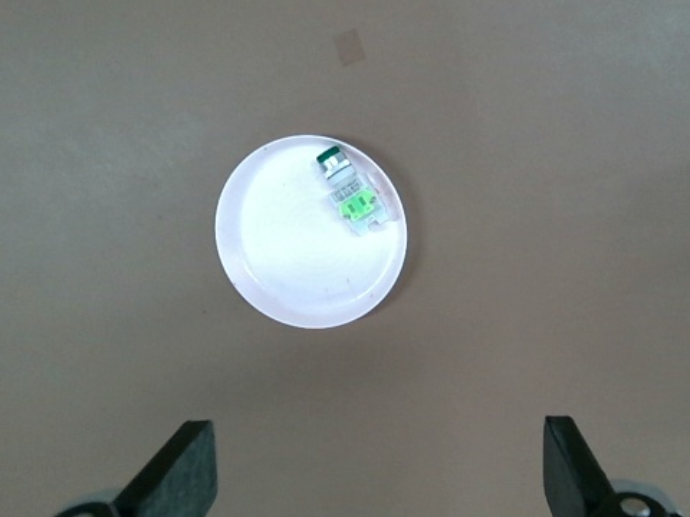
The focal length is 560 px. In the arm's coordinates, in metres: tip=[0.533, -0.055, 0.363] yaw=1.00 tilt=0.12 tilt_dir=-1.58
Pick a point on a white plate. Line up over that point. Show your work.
White plate: at (293, 260)
Spot straight below the gripper: (447, 226)
Gap right in the picture ≈ -0.151 m
Gap up in the picture ≈ -0.034 m
Picture right, in the arm's axes = (cos(yaw), sin(yaw)) = (cos(1.00), sin(1.00)) = (0.540, 0.841)
Picture up, in the arm's axes = (-sin(yaw), cos(yaw)) = (-0.841, 0.540)
Move = gap right × picture right + gap up × picture up = -0.151 × (0.540, 0.841) + (-0.034) × (-0.841, 0.540) = (-0.053, -0.145) m
Target = tip + move = (0.533, -0.055) + (-0.053, -0.145) = (0.480, -0.200) m
Distance to move = √((-0.053)² + (-0.145)²) = 0.154 m
Lined up to begin with (within 0.02 m)? 0.154 ≥ 0.02, so no
